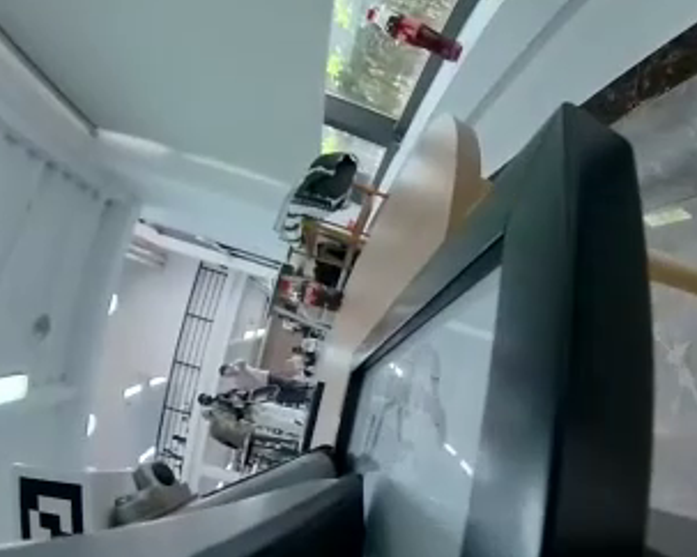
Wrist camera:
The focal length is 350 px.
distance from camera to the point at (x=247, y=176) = 262.1 centimeters
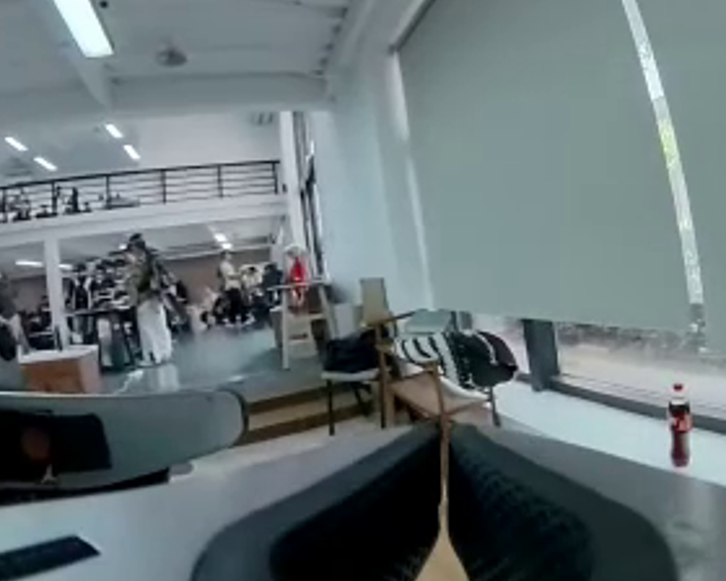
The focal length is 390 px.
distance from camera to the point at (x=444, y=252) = 236.1 centimeters
